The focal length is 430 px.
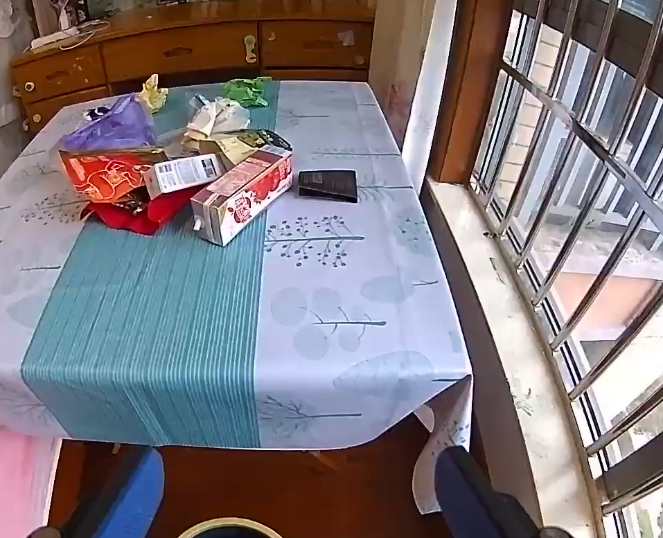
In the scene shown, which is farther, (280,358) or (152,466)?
(280,358)

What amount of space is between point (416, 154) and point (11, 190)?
932mm

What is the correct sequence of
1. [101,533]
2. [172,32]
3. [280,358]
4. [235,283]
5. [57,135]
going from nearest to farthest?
[101,533] < [280,358] < [235,283] < [57,135] < [172,32]

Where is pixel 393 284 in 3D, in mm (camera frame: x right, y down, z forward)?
(60, 15, 408)

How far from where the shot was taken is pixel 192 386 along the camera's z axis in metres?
0.327

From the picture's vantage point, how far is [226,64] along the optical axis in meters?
1.150

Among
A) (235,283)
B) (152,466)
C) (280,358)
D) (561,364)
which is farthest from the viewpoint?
(561,364)

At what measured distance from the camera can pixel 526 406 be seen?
0.697 m

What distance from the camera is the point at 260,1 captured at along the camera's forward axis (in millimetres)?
1263

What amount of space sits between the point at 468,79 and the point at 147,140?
79.7 centimetres

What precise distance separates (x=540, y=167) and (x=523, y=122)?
137mm

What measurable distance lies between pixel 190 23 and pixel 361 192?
36.46 inches

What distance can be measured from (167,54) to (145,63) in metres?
0.074

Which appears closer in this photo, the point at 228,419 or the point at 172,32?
the point at 228,419

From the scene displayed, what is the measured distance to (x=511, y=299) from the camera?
0.887 meters

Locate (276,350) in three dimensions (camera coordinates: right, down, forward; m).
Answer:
(-0.046, 0.067, 0.347)

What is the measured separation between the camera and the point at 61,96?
110.2 cm

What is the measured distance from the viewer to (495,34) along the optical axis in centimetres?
87.8

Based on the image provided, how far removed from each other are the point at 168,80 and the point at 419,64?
0.749 metres

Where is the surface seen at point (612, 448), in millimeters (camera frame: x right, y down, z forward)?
(514, 293, 585)

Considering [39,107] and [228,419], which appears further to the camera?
[39,107]

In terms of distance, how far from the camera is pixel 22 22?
1040 millimetres

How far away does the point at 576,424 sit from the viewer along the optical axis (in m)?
0.647
